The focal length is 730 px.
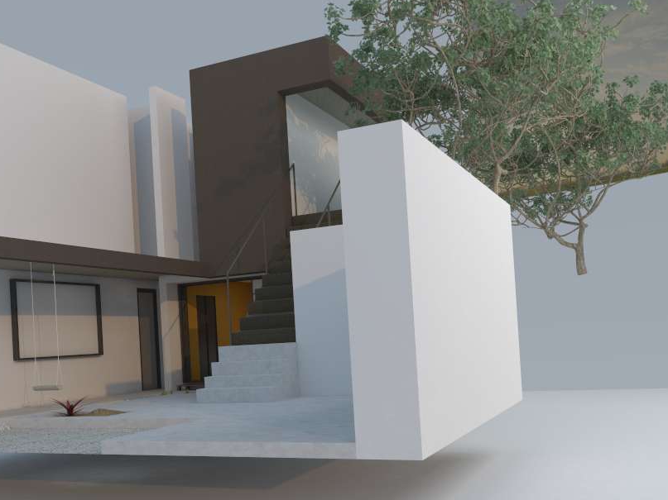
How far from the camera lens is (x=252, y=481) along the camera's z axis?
7.74 meters

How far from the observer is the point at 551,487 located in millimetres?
6726

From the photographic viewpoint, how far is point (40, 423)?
8393 mm

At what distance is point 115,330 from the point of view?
1343cm

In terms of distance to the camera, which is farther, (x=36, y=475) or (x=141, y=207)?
(x=141, y=207)

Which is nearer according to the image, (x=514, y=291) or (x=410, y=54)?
(x=514, y=291)

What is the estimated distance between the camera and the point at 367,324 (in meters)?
5.16

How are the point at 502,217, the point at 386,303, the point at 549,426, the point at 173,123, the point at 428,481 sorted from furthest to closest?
1. the point at 173,123
2. the point at 549,426
3. the point at 502,217
4. the point at 428,481
5. the point at 386,303

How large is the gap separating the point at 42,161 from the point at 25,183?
59cm

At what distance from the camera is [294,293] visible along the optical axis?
9.89 metres

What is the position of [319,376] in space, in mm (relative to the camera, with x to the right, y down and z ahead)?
(-197, 1687, 9641)

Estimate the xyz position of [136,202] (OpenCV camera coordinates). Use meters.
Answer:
(-4.07, -0.99, 15.14)

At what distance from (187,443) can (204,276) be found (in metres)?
7.36

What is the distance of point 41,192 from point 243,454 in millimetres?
8324

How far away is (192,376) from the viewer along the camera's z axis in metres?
14.1

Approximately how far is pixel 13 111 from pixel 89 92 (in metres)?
2.00

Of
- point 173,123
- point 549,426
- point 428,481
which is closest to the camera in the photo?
point 428,481

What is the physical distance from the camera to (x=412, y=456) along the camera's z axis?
4.94 m

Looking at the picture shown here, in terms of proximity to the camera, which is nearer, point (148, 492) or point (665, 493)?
point (665, 493)

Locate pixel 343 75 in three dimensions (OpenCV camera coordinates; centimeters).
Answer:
(14, -271, 1177)

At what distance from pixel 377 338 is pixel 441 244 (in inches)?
45.5

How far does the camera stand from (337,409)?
7616mm

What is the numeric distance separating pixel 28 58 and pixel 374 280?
376 inches
